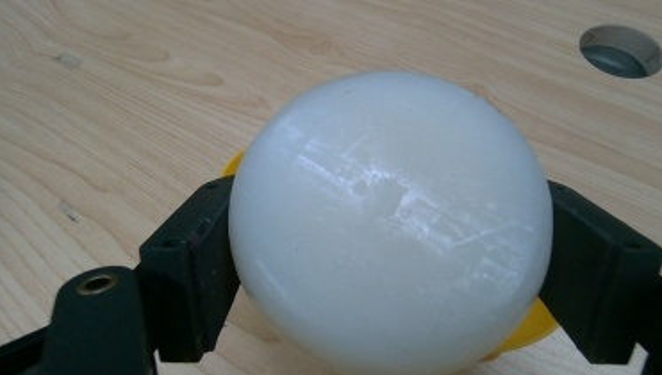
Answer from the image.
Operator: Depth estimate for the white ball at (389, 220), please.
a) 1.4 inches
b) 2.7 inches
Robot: b
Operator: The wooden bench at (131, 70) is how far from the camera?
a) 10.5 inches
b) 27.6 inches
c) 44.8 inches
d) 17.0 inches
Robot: a
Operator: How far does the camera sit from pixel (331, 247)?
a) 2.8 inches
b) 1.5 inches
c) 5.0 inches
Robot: a
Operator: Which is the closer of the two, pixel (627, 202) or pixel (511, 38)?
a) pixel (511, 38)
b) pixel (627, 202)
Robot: b
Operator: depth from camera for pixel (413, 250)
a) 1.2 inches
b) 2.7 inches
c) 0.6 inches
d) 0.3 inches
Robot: b
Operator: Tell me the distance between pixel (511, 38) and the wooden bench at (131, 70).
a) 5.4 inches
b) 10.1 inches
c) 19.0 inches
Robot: b
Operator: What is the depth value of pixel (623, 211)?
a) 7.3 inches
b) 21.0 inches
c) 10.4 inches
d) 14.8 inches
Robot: a
